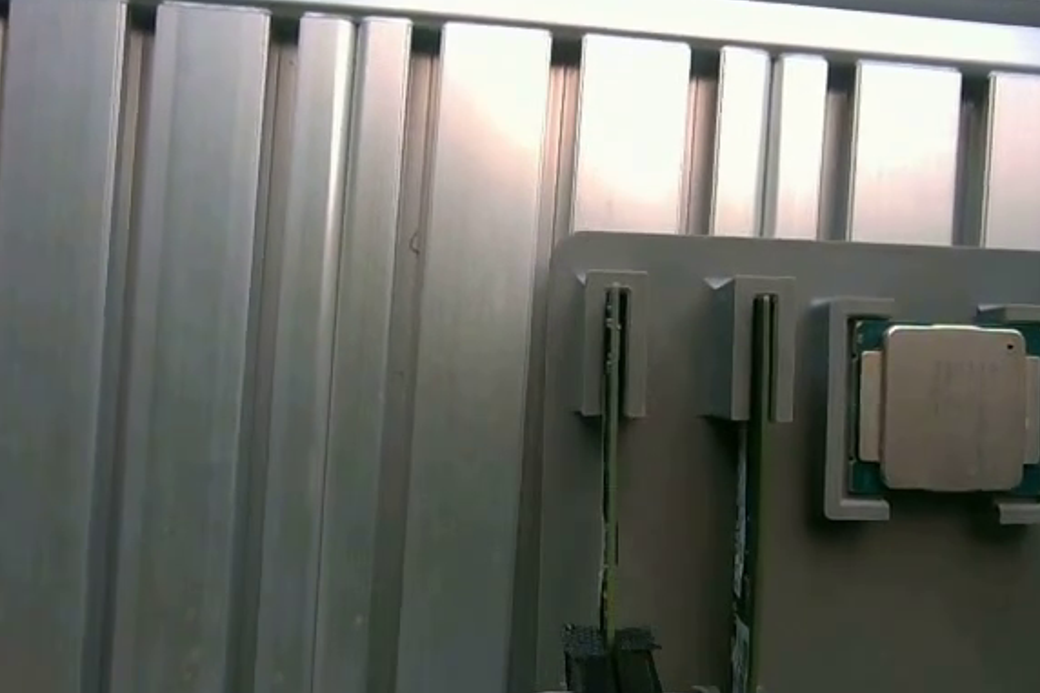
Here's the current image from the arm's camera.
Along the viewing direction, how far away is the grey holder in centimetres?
19.5 cm
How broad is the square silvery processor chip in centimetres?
3.8 cm
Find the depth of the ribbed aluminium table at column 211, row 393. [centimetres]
19.8 cm
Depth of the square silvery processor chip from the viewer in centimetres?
18.5 cm
